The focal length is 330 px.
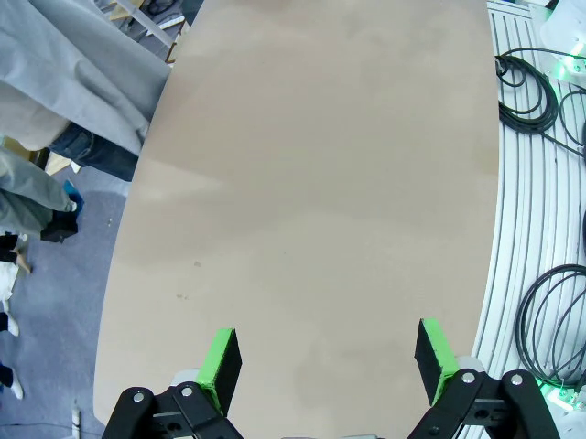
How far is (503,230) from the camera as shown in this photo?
0.499 metres

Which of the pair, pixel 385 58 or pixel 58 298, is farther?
pixel 58 298

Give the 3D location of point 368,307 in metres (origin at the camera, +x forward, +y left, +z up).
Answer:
(0.405, -0.097, -0.108)

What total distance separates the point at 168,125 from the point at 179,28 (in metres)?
1.522

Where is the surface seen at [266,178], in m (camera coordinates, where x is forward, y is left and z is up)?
(0.478, 0.037, 0.065)

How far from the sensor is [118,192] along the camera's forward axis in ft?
5.494

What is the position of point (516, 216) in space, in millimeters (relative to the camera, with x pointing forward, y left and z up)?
(495, -400, 12)

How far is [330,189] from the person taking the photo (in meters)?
0.449

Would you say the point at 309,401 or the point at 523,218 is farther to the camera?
the point at 523,218

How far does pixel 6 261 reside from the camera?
1.617 m

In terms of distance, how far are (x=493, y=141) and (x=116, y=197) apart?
1.799 metres

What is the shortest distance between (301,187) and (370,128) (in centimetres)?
13.1

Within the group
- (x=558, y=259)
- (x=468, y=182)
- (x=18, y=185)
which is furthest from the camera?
(x=18, y=185)

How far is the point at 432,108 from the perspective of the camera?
42.9cm

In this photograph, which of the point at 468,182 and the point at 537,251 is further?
the point at 537,251

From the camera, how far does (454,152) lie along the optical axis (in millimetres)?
410

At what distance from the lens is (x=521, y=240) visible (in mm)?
485

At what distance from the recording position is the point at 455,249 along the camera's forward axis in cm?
38.8

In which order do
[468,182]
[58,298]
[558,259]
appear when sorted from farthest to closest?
[58,298] → [558,259] → [468,182]

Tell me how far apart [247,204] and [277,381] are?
0.256 meters

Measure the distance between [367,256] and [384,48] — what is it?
33.2cm

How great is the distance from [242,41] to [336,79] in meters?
0.211

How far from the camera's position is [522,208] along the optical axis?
494 millimetres
